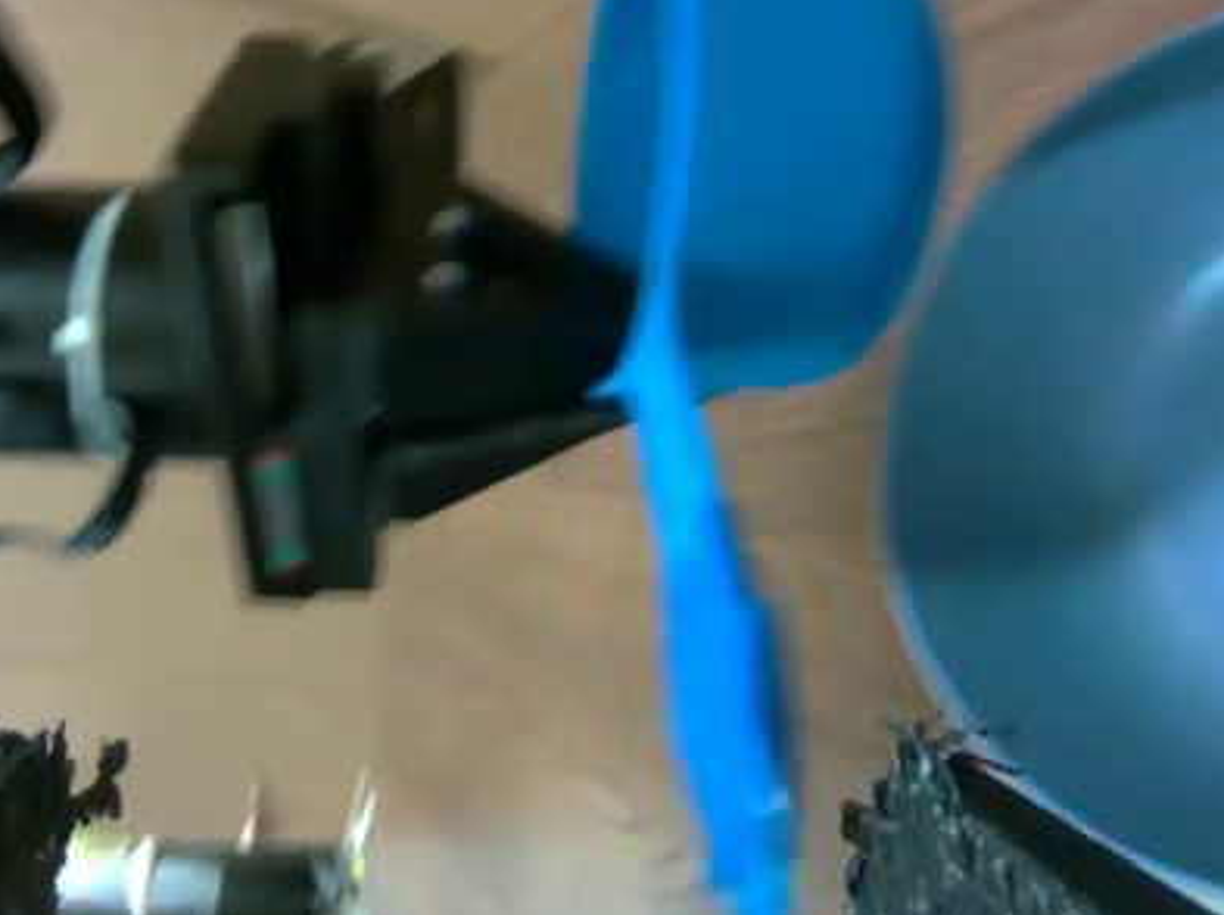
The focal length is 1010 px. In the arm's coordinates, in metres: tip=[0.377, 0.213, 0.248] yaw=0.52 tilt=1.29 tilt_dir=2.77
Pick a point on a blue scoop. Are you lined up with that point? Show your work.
Blue scoop: at (761, 129)
Where the gripper would land if it went straight down: (698, 797)
Error right in the picture ≈ 0.003 m
Error up in the picture ≈ 0.090 m
Picture right, in the arm's axes = (cos(yaw), sin(yaw)) = (cos(0.52), sin(0.52)) = (0.868, 0.497)
Picture up, in the arm's axes = (-sin(yaw), cos(yaw)) = (-0.497, 0.868)
Move = error right × picture right + error up × picture up = 0.003 × (0.868, 0.497) + 0.090 × (-0.497, 0.868) = (-0.042, 0.080) m
New position = tip + move = (0.377, 0.213) + (-0.042, 0.080) = (0.335, 0.293) m
Length of the move = √((-0.042)² + 0.080²) = 0.090 m
Lined up (within 0.02 m)? 0.090 ≥ 0.02, so no
